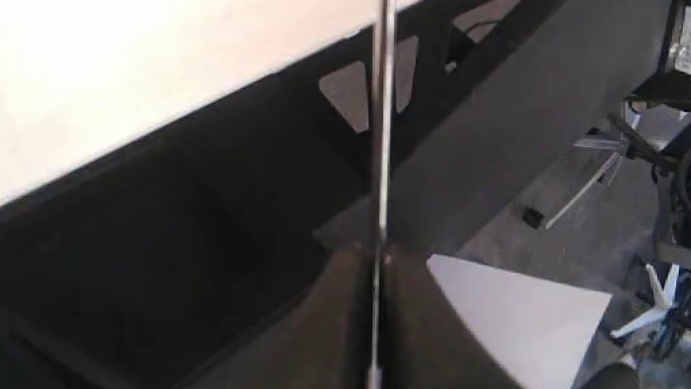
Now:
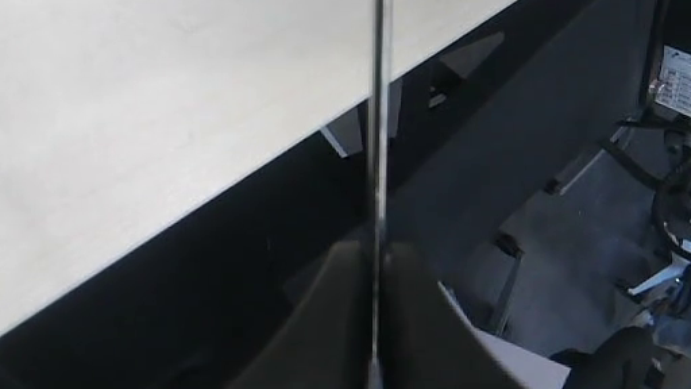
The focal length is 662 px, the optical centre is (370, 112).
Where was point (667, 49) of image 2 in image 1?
[689, 10]
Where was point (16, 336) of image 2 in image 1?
[12, 272]
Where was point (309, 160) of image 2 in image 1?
[317, 128]
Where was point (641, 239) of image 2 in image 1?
[624, 281]
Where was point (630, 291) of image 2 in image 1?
[613, 333]
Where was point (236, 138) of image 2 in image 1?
[272, 25]
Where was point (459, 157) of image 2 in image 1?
[475, 120]
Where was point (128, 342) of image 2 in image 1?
[132, 282]
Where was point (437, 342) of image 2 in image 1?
on the gripper
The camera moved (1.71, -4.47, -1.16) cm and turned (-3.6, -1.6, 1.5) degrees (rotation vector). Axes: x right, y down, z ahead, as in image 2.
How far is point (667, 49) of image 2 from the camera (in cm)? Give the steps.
Match in image 1: (689, 10)
Lens distortion: small
Corrected for the turn = (689, 10) rotated by (3.6, 1.6, -1.5) degrees = (713, -44)
Parallax in y = -44 − 49 = -93 px
Pixels from centre = -44 − 112 = -156 px
Depth = (focal length × move down − pixels from centre × move ahead) / parallax = (662 × (-4.47) − (-156) × (-1.16)) / (-93) = (-2959.14 − 180.96) / (-93) = -3140.1 / (-93) = 33.8 cm
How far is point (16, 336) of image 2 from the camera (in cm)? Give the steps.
Match in image 1: (12, 272)
Lens distortion: small
Corrected for the turn = (12, 272) rotated by (3.6, 1.6, -1.5) degrees = (44, 235)
Parallax in y = 235 − 336 = -101 px
Pixels from centre = 235 − 112 = 123 px
Depth = (focal length × move down − pixels from centre × move ahead) / parallax = (662 × (-4.47) − 123 × (-1.16)) / (-101) = (-2959.14 − (-142.68)) / (-101) = -2816.46 / (-101) = 27.9 cm
